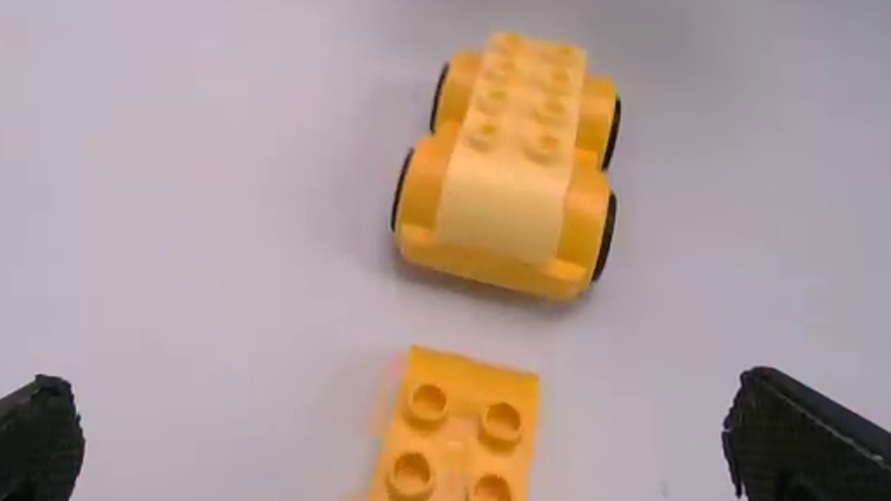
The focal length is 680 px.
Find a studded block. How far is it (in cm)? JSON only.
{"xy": [449, 472], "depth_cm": 13.8}
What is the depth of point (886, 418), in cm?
17.5
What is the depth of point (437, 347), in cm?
18.4
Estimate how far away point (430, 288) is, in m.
0.20
